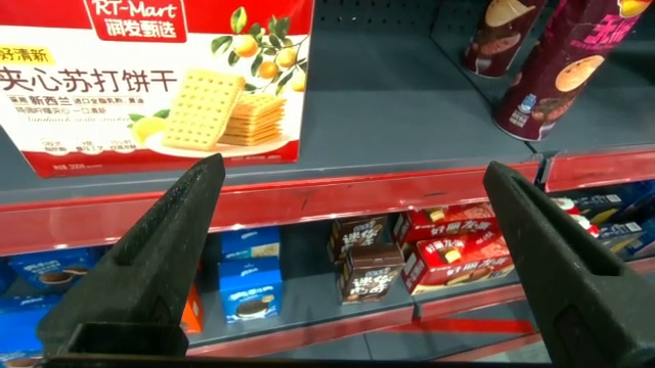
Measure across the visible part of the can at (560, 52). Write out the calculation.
Actual size ≈ 6.5 cm
Opposite edges: (540, 36), (590, 75)
Apparent size = √((590 − 540)² + (75 − 36)²) = 63 px
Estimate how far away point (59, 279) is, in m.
0.598
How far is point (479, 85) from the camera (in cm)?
46.0
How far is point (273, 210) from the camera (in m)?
0.325
